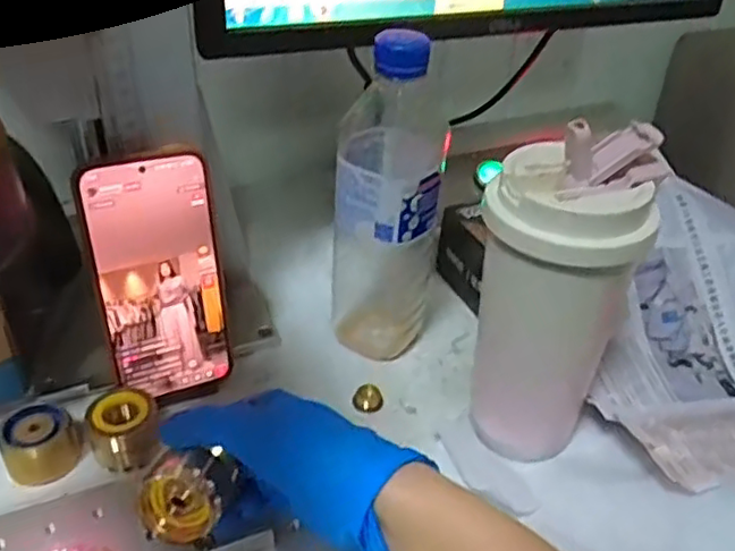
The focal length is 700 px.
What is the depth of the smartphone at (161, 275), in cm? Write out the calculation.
Edge pixels: (135, 156), (180, 400)
Real span across the line of sight ≈ 15.5 cm
Span in the image = √((180 - 135)² + (400 - 156)²) = 248 px
Distance = focal length × real span / span in the image = 700 × 15.5 / 248 = 43.8 cm
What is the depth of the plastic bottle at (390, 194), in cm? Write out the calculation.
Edge pixels: (408, 29), (366, 357)
Real span across the line of sight ≈ 22.1 cm
Span in the image = √((408 - 366)² + (357 - 29)²) = 331 px
Distance = focal length × real span / span in the image = 700 × 22.1 / 331 = 46.7 cm
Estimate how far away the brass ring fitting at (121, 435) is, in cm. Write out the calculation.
Edge pixels: (121, 387), (121, 473)
Real span across the line of sight ≈ 5.3 cm
Span in the image = 473 - 387 = 86 px
Distance = focal length × real span / span in the image = 700 × 5.3 / 86 = 43.1 cm
